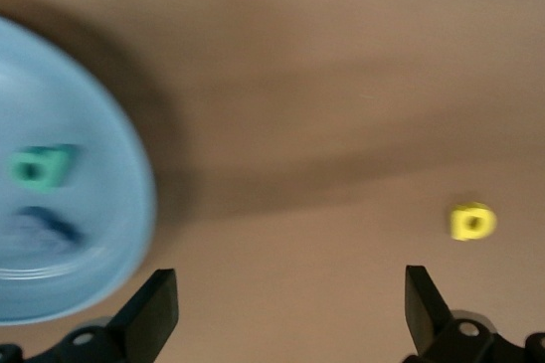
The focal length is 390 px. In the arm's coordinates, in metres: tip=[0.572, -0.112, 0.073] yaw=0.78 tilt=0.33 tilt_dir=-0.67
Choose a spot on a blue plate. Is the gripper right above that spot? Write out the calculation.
Blue plate: at (77, 186)
Going straight down, the gripper lands at: (294, 176)
Gap right in the picture ≈ -0.129 m
Gap up in the picture ≈ 0.003 m
Picture right, in the arm's axes = (cos(yaw), sin(yaw)) = (cos(0.78), sin(0.78)) = (0.711, 0.703)
Picture up, in the arm's axes = (-sin(yaw), cos(yaw)) = (-0.703, 0.711)
Move = gap right * picture right + gap up * picture up = -0.129 * (0.711, 0.703) + 0.003 * (-0.703, 0.711) = (-0.094, -0.089) m
Goal = tip + move = (0.572, -0.112) + (-0.094, -0.089) = (0.478, -0.201) m
Distance to move = sqrt((-0.094)^2 + (-0.089)^2) = 0.129 m
Lined up (within 0.02 m)? 0.129 >= 0.02, so no
